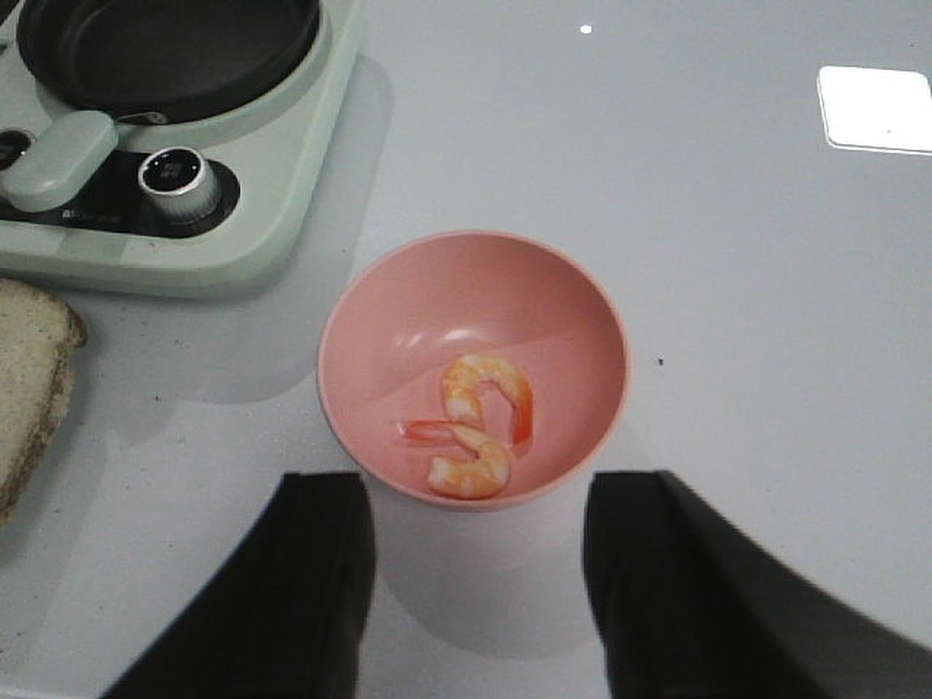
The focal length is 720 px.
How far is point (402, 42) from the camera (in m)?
0.503
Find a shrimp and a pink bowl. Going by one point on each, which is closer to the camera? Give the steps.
Shrimp: pixel (463, 479), depth ≈ 31.6 cm
Pink bowl: pixel (457, 291), depth ≈ 35.5 cm
Comparison: 31.6 < 35.5
Closer: shrimp
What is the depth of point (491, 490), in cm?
31.5
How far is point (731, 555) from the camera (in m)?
0.087
